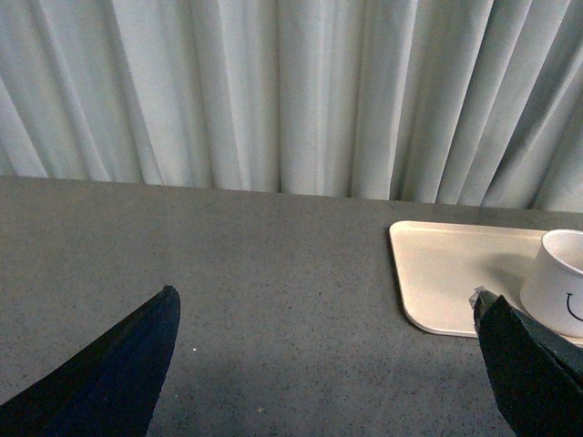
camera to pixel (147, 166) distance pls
Around 0.684 m.
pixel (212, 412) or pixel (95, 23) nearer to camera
Pixel (212, 412), by the look of it.
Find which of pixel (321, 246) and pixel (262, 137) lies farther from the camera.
It's pixel (262, 137).
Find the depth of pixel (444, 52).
It's roughly 0.527 m from the lens.
